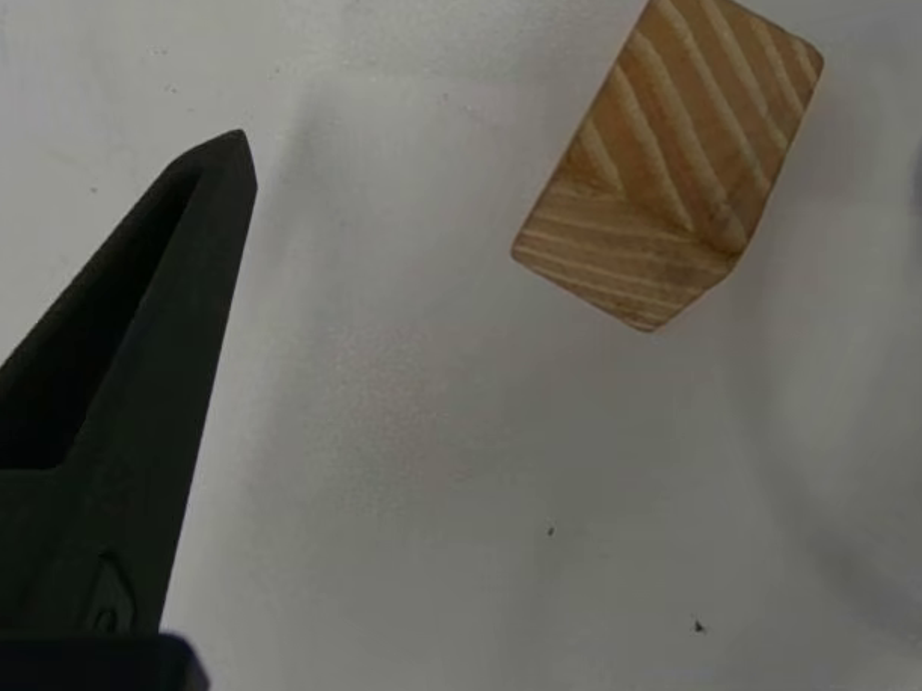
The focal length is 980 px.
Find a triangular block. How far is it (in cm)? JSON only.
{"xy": [672, 154], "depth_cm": 12.0}
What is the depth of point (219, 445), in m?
0.166
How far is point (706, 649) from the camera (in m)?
0.162
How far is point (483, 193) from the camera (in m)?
0.146
